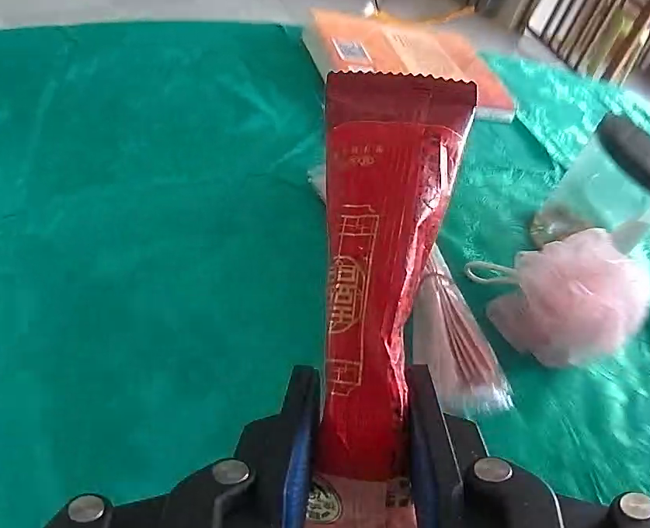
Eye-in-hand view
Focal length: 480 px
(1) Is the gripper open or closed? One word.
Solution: Closed
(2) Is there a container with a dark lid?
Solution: Yes, there is a clear container with a dark lid on the right.
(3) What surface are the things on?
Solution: They are on a surface covered with a shiny green cloth.
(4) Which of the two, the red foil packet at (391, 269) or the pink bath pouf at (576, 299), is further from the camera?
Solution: pink bath pouf
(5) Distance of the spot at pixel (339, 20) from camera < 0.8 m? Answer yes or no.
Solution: yes
